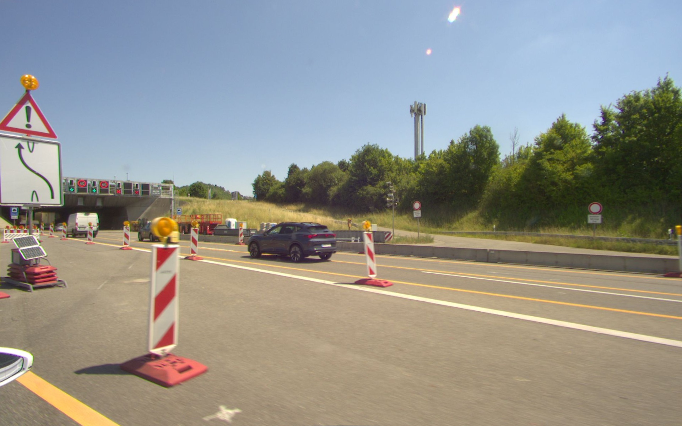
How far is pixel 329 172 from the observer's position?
70491 millimetres

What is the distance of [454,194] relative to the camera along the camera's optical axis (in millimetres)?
45617

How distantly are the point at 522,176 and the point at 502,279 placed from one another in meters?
31.7

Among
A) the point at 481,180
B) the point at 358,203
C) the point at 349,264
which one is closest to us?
the point at 349,264

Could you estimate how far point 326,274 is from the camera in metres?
9.98

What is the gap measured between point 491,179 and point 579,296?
3707 centimetres

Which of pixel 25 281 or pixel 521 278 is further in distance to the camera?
pixel 521 278

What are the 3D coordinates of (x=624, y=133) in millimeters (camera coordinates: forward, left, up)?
(31169, -25297, 7391)

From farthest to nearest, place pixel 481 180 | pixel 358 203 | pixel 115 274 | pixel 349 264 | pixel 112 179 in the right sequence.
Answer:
pixel 112 179 > pixel 358 203 > pixel 481 180 > pixel 349 264 > pixel 115 274

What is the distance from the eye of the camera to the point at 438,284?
8.69 metres

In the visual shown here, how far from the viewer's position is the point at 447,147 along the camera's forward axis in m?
49.0

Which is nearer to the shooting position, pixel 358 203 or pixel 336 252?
pixel 336 252

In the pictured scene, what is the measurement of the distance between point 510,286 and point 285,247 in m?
8.36

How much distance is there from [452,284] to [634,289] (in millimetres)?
4270

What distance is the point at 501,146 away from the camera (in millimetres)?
41803

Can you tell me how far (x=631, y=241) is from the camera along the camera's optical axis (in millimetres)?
20929

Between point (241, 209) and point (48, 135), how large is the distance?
53702 mm

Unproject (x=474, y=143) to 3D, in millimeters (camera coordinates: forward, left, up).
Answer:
(43137, -16382, 8987)

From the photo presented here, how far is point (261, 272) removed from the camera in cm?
1048

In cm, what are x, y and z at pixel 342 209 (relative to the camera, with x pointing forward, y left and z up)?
(6216, -12, 161)

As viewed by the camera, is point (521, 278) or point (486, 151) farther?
point (486, 151)

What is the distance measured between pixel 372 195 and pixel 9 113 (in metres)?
48.6

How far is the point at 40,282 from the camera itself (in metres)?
8.05
